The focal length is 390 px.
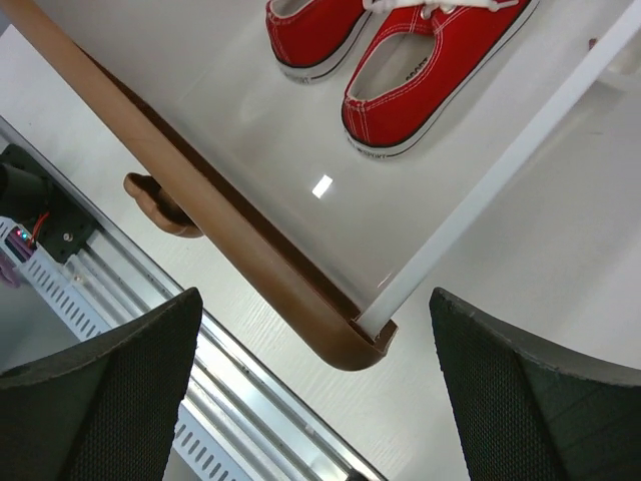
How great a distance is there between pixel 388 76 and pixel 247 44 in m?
0.15

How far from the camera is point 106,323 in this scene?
46.1 cm

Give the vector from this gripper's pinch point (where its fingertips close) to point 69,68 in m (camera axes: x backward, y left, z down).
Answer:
(-0.025, 0.110, -0.098)

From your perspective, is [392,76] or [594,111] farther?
[594,111]

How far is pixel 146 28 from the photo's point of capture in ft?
0.96

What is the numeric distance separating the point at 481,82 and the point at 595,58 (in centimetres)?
17.3

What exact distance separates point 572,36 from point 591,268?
0.634 ft

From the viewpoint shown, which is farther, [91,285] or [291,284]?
[91,285]

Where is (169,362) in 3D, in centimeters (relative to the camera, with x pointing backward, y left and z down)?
(-11.6, 4.4, 3.6)

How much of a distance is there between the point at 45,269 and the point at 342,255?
1.364ft

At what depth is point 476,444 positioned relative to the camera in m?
0.10

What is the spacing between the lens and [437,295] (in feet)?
0.46

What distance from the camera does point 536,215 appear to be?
1.198 feet

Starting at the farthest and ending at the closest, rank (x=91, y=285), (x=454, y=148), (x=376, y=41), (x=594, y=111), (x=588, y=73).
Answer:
1. (x=91, y=285)
2. (x=594, y=111)
3. (x=454, y=148)
4. (x=376, y=41)
5. (x=588, y=73)

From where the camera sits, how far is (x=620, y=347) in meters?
0.33

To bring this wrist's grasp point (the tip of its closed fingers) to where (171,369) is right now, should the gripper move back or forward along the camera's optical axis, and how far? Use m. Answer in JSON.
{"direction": "back", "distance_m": 0.032}

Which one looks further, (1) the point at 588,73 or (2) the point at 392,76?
(2) the point at 392,76

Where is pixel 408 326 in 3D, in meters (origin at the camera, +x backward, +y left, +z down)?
(-0.376, -0.086, 0.081)

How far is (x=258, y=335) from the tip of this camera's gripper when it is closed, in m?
0.28

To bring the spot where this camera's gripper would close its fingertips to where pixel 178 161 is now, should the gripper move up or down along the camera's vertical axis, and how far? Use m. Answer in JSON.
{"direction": "up", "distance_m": 0.053}

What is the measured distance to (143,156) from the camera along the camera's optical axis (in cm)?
16.1

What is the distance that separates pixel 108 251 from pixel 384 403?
36.6 cm

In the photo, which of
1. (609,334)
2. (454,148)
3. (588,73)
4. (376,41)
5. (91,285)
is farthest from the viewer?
(91,285)

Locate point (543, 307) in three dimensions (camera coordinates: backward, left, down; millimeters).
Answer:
(-350, -203, 59)

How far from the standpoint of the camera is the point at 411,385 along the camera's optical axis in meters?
0.37

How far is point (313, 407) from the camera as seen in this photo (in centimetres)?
38.4

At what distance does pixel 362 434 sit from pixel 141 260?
1.029ft
